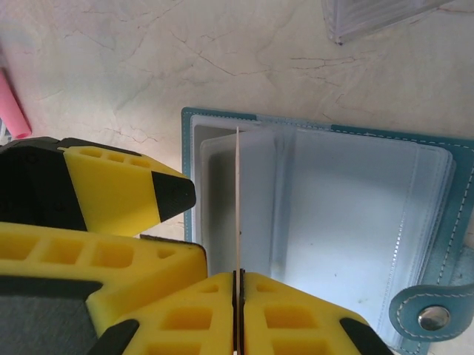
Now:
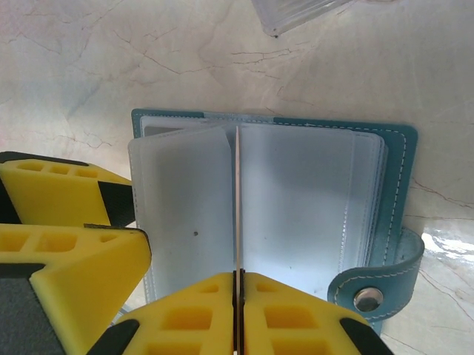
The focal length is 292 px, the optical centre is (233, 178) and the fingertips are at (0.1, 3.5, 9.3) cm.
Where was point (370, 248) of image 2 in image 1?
[425, 264]
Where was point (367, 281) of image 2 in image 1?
[434, 299]
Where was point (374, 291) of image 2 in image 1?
[440, 310]
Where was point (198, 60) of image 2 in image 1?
[254, 63]
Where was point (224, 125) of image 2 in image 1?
[278, 129]
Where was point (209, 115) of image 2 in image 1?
[262, 117]
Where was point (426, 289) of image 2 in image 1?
out of view
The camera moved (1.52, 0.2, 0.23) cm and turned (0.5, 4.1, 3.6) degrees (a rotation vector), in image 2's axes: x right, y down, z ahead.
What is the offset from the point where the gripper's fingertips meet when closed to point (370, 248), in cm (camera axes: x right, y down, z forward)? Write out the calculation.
Match in image 1: (425, 264)
Lens distortion: small
Corrected for the turn = (425, 264) rotated by (-0.5, -4.1, -3.6) degrees = (402, 252)
Parallax in x = 402 - 370 = 32 px
Pixels from centre = 402 - 233 = 169 px
Depth = (focal length × move right - pixels from centre × move ahead) / parallax = (292 × 1.52 - 169 × 0.23) / 32 = (443.84 - 38.87) / 32 = 404.97 / 32 = 12.7 cm
Right of the camera = (x - centre x) × depth / focal length = (370 - 233) × 12.7 / 292 = 6.0 cm
Down from the camera = (y - centre y) × depth / focal length = (248 - 178) × 12.7 / 292 = 3.0 cm
From the fingertips = (right, down, depth) - fingertips = (6.0, 3.0, 12.7) - (0.1, 3.5, 9.3) = (5.9, -0.5, 3.4) cm
Between the fingers? no
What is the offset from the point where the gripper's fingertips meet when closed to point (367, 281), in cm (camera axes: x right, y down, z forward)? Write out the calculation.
Match in image 1: (434, 299)
Lens distortion: small
Corrected for the turn = (434, 299) rotated by (-0.5, -4.1, -3.6) degrees = (412, 285)
Parallax in x = 412 - 367 = 45 px
Pixels from centre = 412 - 233 = 179 px
Depth = (focal length × move right - pixels from centre × move ahead) / parallax = (292 × 1.52 - 179 × 0.23) / 45 = (443.84 - 41.17) / 45 = 402.67 / 45 = 8.9 cm
Right of the camera = (x - centre x) × depth / focal length = (367 - 233) × 8.9 / 292 = 4.1 cm
Down from the camera = (y - centre y) × depth / focal length = (281 - 178) × 8.9 / 292 = 3.1 cm
From the fingertips = (right, down, depth) - fingertips = (4.1, 3.1, 8.9) - (0.1, 3.5, 9.3) = (4.0, -0.4, -0.4) cm
Between the fingers? maybe
